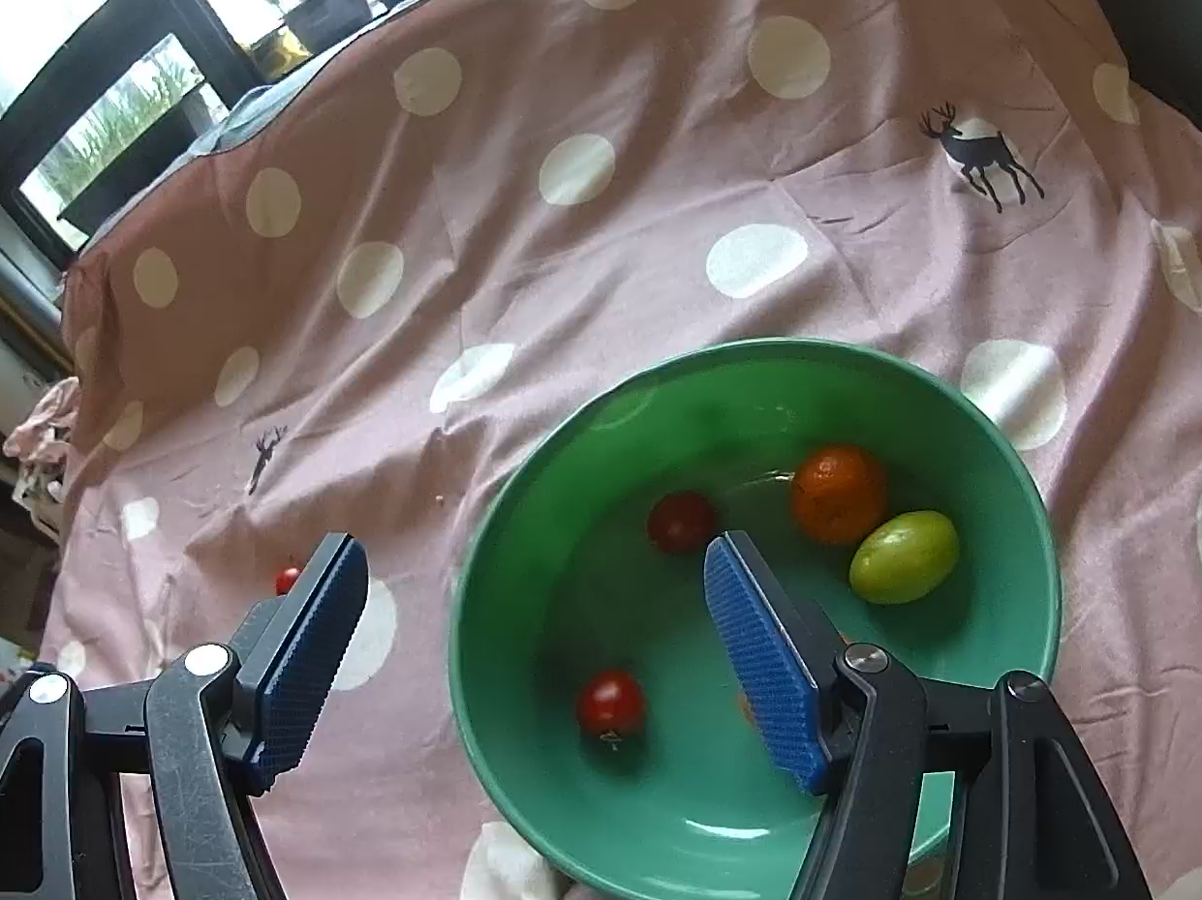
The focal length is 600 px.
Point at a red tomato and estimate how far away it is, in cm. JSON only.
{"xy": [680, 523], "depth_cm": 25.2}
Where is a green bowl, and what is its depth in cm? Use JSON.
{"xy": [686, 820], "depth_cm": 17.8}
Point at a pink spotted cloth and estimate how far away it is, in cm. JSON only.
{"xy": [637, 147], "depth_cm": 44.3}
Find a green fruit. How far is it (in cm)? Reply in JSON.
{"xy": [907, 557], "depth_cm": 18.5}
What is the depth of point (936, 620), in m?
0.182
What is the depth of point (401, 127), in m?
0.502
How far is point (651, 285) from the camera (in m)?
0.381
